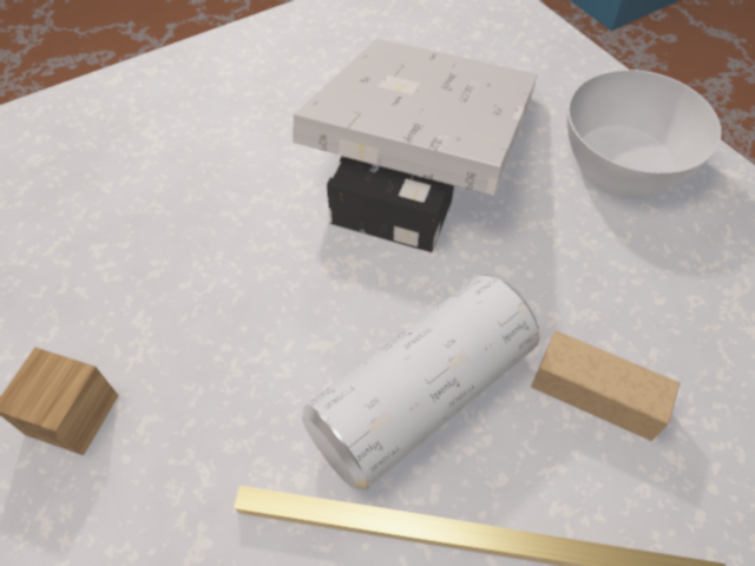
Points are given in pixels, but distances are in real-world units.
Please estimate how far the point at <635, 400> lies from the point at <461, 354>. 0.099 metres
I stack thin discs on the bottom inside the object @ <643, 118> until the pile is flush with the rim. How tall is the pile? 0.039 metres
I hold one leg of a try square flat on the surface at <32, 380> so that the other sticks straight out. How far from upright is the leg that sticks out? 0°
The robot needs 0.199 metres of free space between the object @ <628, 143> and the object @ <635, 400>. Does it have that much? no
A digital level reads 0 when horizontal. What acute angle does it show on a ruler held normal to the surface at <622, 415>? 0°
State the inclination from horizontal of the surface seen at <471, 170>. 72°
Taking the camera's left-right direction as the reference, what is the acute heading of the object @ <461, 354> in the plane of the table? 40°
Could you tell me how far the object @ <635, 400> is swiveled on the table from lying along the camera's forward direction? 63°
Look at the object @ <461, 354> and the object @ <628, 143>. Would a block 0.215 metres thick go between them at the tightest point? no
